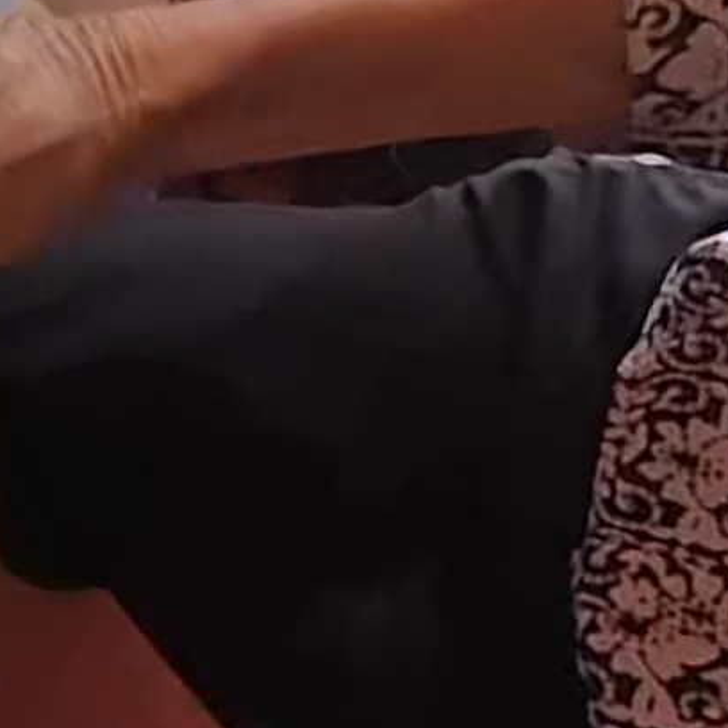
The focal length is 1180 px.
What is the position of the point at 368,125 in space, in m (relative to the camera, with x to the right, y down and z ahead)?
(0.001, -0.055, 0.272)

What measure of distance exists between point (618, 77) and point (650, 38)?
12 millimetres

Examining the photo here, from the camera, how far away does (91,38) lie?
230 millimetres

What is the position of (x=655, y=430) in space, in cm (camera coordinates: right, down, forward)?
(8.4, 1.9, 35.8)

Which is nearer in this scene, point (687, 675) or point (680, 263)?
point (687, 675)

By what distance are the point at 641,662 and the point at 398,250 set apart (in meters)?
0.15

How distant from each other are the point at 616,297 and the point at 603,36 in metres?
0.14

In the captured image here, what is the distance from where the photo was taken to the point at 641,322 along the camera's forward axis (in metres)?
0.41

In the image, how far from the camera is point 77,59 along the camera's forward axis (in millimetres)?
224

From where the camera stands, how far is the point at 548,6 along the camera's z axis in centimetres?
26.9

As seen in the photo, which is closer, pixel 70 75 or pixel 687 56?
pixel 70 75

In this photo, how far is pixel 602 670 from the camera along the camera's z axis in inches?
13.57

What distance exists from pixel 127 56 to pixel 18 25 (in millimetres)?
22

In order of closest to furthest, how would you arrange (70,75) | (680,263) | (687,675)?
(70,75) → (687,675) → (680,263)

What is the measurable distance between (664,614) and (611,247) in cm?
12.9

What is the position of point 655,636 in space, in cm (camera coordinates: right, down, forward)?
(7.9, 7.4, 34.2)

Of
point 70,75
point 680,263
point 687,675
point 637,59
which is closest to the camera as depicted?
point 70,75

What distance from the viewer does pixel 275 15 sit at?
0.809 feet

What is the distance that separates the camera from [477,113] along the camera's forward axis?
0.926 feet

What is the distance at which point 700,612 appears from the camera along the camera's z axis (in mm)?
341

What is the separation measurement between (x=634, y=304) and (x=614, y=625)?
0.367 ft

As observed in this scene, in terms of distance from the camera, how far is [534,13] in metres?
0.27

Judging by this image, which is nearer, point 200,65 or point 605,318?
point 200,65
